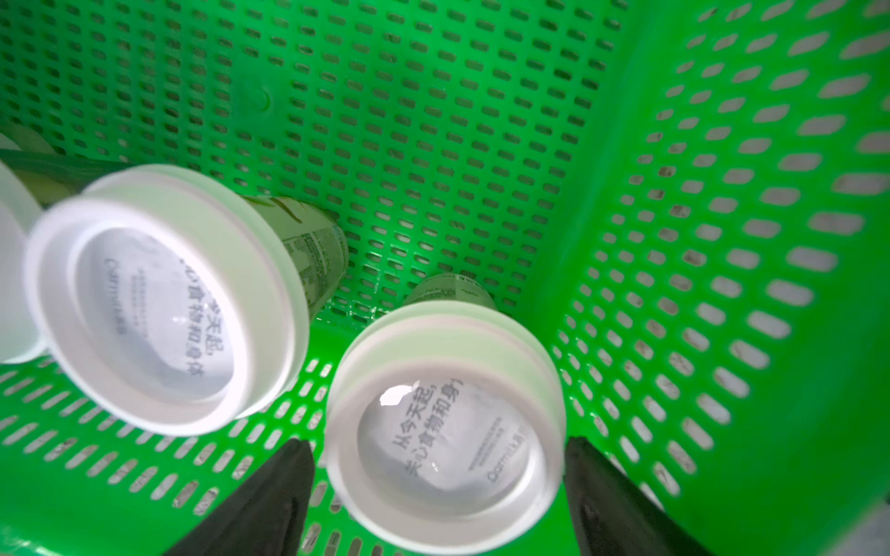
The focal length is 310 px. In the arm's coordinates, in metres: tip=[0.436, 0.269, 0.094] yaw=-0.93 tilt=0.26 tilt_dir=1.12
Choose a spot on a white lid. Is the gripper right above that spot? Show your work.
White lid: pixel (434, 510)
Where the gripper would land: (440, 453)
Gap right in the picture ≈ -0.001 m
Gap up in the picture ≈ -0.015 m
Picture right, in the arm's axes = (cos(yaw), sin(yaw)) = (cos(-0.93), sin(-0.93)) = (0.598, -0.802)
Picture up, in the arm's axes = (-sin(yaw), cos(yaw)) = (0.802, 0.598)
Move = gap right · picture right + gap up · picture up = -0.001 · (0.598, -0.802) + (-0.015) · (0.802, 0.598) = (-0.013, -0.008) m
Goal = tip + move = (0.436, 0.269) + (-0.013, -0.008) = (0.423, 0.261) m
Distance to move = √((-0.013)² + (-0.008)²) = 0.015 m
Lined up (within 0.02 m)? 0.015 < 0.02, so yes
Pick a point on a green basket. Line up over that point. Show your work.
Green basket: pixel (635, 159)
Where the gripper would land: (440, 453)
Gap right in the picture ≈ 0.068 m
Gap up in the picture ≈ 0.084 m
Picture right, in the arm's axes = (cos(yaw), sin(yaw)) = (cos(-0.93), sin(-0.93)) = (0.598, -0.802)
Picture up, in the arm's axes = (-sin(yaw), cos(yaw)) = (0.802, 0.598)
Move = gap right · picture right + gap up · picture up = 0.068 · (0.598, -0.802) + 0.084 · (0.802, 0.598) = (0.108, -0.004) m
Goal = tip + move = (0.436, 0.269) + (0.108, -0.004) = (0.544, 0.265) m
Distance to move = √(0.108² + (-0.004)²) = 0.108 m
Already lined up (within 0.02 m)? 0.108 ≥ 0.02, so no
